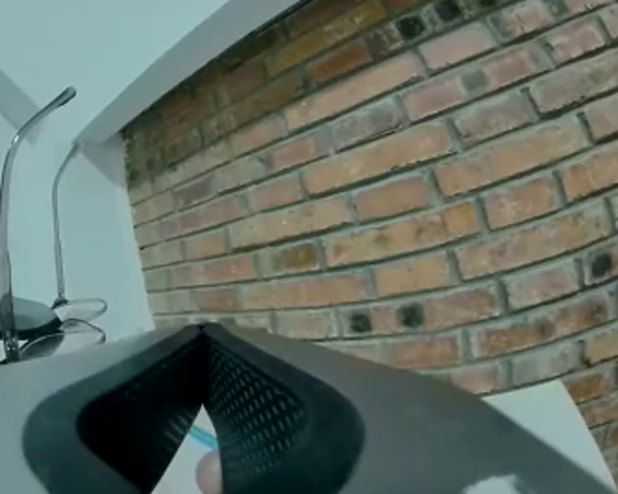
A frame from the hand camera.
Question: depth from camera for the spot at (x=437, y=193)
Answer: The distance between the lens and the spot at (x=437, y=193) is 16.2 inches.

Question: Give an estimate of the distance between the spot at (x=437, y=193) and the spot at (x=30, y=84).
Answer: The spot at (x=30, y=84) lies at a distance from the spot at (x=437, y=193) of about 37.2 inches.

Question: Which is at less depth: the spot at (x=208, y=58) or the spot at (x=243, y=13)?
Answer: Of the spot at (x=243, y=13) and the spot at (x=208, y=58), the one nearer the lens is the spot at (x=243, y=13).

